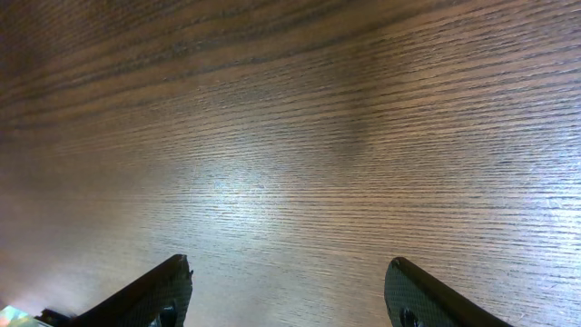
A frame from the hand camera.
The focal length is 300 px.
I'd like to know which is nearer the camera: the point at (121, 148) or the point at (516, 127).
The point at (516, 127).
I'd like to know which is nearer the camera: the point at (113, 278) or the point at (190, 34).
The point at (190, 34).
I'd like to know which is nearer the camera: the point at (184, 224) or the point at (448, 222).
The point at (448, 222).
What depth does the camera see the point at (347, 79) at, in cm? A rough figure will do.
11 centimeters.
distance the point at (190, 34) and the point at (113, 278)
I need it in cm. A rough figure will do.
31 centimeters.
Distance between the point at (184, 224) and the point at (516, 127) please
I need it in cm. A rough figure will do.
20 centimeters.
